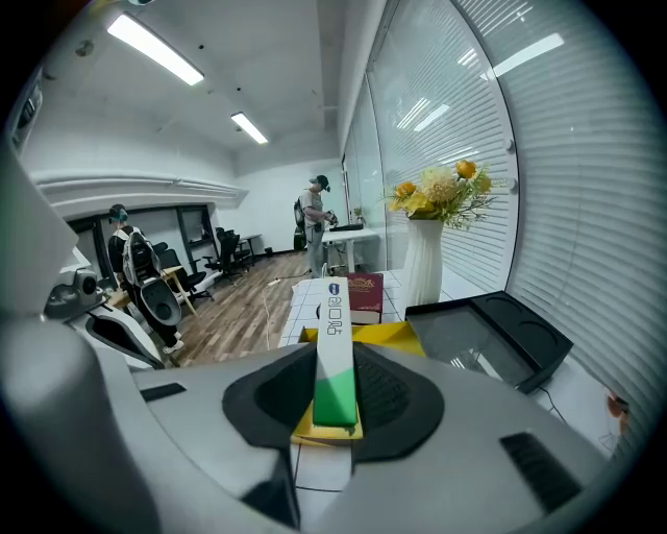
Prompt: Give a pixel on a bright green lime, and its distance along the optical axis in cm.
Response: No bright green lime in view, so I can't say.

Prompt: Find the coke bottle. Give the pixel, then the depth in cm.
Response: The camera can't see the coke bottle from here.

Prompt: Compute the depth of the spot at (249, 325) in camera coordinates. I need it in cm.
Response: Approx. 158.0 centimetres

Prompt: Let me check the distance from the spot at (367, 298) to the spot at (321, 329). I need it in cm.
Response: Approx. 30.3 centimetres

